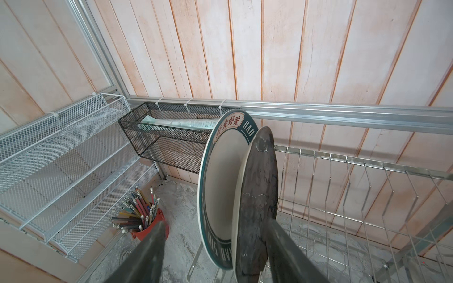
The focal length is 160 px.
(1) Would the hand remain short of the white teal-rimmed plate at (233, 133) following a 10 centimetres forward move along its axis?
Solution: Yes.
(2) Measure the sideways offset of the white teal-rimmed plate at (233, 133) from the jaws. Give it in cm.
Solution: 2.9 centimetres right, approximately.
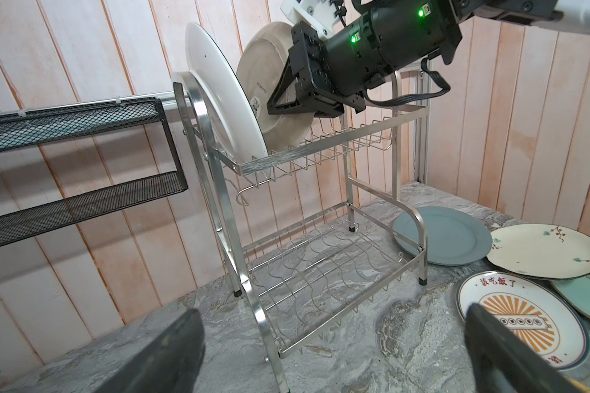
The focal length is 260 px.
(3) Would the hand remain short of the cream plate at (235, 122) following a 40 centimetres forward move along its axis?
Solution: No.
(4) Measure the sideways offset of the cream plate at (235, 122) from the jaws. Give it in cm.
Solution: 10.3 centimetres left, approximately.
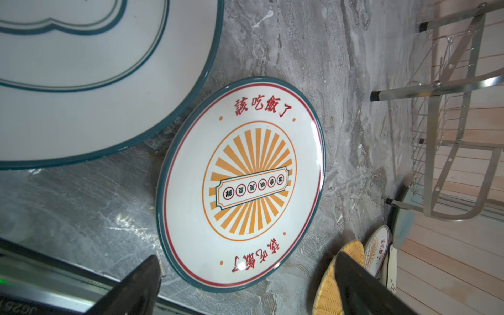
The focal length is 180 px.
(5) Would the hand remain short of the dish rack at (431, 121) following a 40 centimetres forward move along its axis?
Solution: No.
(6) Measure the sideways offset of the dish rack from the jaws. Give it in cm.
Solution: 29.2 centimetres right, approximately.
